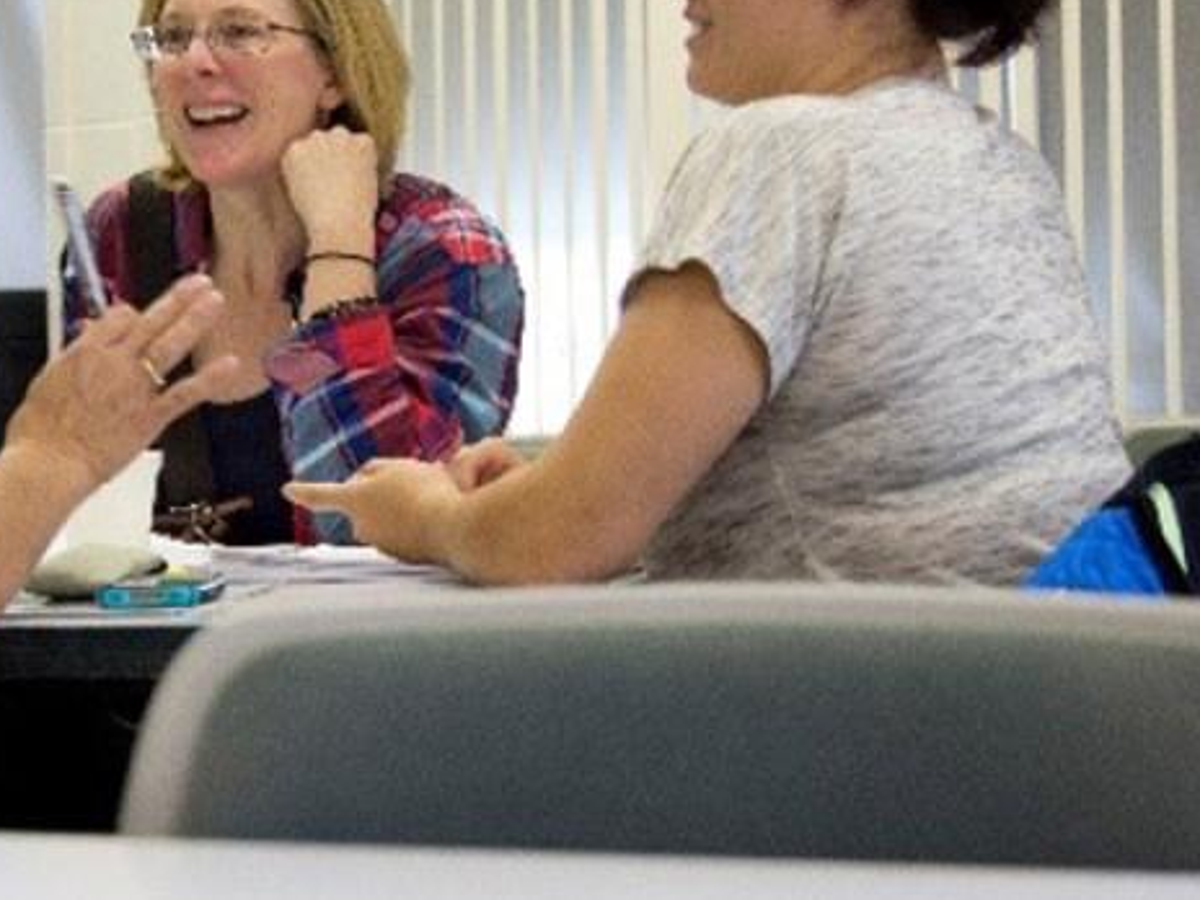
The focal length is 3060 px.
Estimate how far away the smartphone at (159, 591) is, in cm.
214.8
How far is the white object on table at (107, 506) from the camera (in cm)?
244.7
